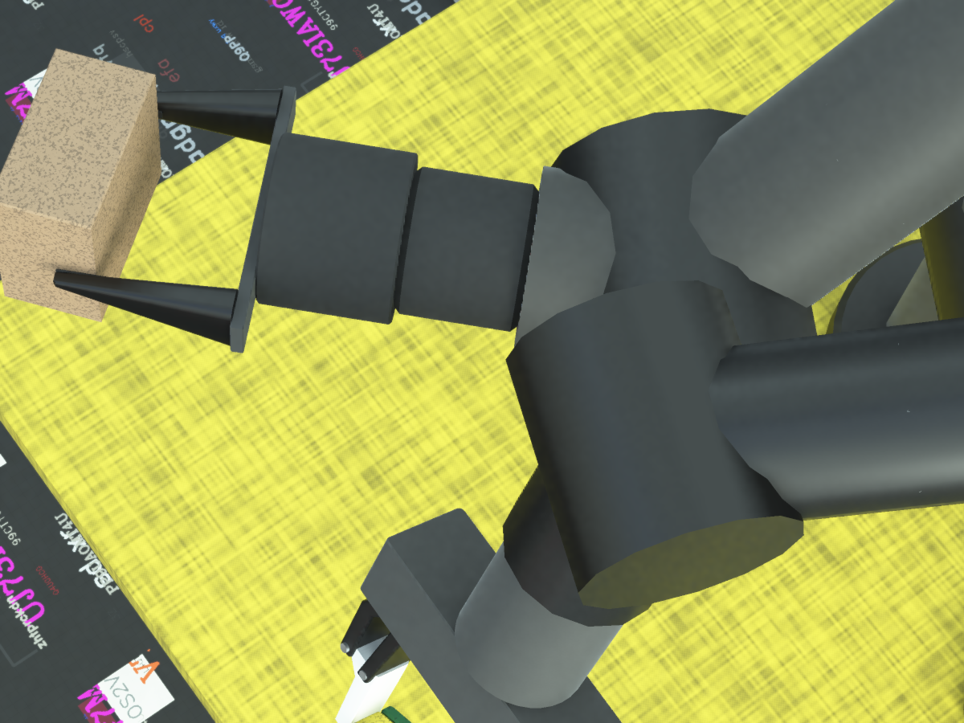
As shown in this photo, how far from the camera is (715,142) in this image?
3.430 ft

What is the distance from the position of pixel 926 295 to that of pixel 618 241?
0.33m

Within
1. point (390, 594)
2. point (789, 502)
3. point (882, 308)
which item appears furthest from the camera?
point (882, 308)

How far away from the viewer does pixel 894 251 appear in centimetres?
142.0

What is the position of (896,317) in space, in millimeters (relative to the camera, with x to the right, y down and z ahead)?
(236, -25, 1373)

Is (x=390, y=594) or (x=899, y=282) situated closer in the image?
(x=390, y=594)

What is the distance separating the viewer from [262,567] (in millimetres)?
1354

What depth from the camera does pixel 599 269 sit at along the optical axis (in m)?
1.04

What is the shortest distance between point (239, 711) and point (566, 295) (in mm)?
397

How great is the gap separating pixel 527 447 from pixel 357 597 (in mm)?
134

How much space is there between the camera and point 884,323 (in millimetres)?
1401

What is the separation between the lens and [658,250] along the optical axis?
102.7 centimetres

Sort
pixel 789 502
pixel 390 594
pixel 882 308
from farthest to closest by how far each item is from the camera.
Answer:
pixel 882 308 → pixel 390 594 → pixel 789 502

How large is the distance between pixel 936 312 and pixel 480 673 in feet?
1.52

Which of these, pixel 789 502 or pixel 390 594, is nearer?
pixel 789 502

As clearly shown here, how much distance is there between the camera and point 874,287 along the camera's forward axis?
1410mm

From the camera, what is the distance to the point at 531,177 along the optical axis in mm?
1460

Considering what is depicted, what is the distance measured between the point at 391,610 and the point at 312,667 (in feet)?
1.17

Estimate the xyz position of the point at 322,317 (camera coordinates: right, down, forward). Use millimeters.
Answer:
(-93, -26, 1415)

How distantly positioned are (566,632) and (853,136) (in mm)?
244

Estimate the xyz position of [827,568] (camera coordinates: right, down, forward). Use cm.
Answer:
(19.7, 11.8, 137.9)

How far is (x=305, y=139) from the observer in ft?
3.49
